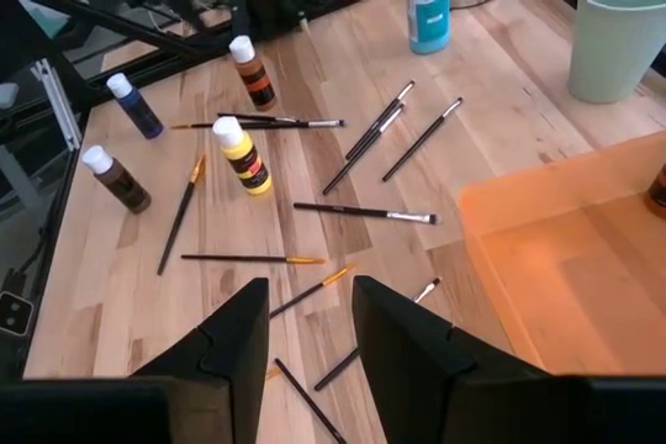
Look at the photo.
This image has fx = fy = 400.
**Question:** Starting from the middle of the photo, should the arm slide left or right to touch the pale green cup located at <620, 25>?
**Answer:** right

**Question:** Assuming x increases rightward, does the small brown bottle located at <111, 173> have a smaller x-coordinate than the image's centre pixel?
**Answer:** yes

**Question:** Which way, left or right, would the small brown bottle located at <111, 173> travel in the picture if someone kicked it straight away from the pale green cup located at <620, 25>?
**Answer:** left

